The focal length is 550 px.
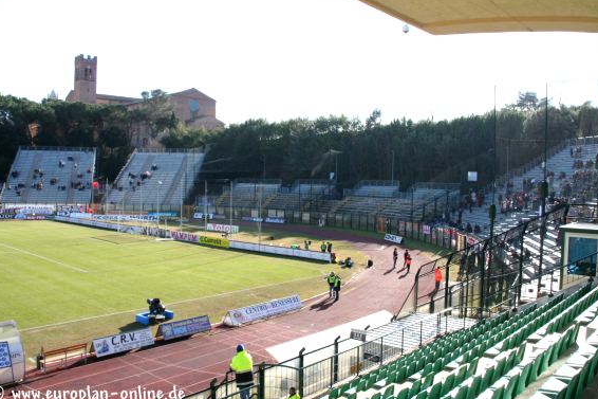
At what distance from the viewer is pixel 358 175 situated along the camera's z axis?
247 ft

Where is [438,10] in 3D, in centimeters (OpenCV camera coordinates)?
(233, -314, 909)

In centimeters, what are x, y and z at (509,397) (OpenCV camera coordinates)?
(246, 230, 640)

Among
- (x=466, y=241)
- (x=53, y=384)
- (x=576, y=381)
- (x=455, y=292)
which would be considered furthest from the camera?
(x=466, y=241)

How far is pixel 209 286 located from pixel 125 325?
7.89 m

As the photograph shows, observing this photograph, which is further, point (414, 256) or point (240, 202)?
point (240, 202)

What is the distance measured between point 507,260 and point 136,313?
16.7 m

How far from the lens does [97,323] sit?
876 inches

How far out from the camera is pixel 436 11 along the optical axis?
913 centimetres

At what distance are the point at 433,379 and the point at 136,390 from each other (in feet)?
33.9

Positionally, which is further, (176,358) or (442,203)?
(442,203)

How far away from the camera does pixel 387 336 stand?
15353mm

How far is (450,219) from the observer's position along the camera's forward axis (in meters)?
49.5

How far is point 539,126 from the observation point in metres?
26.7

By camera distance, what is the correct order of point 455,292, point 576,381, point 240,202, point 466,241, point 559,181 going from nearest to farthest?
1. point 576,381
2. point 455,292
3. point 559,181
4. point 466,241
5. point 240,202

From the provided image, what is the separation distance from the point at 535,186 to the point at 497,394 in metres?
24.4

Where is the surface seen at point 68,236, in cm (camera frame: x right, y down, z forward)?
(-2114, 339, 4999)

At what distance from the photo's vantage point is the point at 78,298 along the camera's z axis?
85.7 feet

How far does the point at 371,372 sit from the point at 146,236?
40410 mm

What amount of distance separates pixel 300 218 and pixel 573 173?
4156 cm

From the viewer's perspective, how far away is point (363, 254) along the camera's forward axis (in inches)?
1648

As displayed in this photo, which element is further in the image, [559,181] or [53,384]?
[559,181]

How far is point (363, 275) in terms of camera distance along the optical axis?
33.9 m
